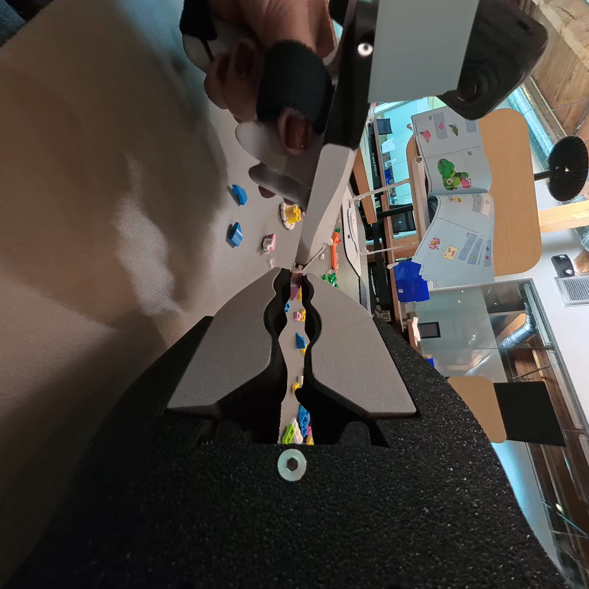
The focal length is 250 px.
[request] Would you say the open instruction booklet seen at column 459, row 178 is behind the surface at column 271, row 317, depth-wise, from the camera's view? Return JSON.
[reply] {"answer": true}
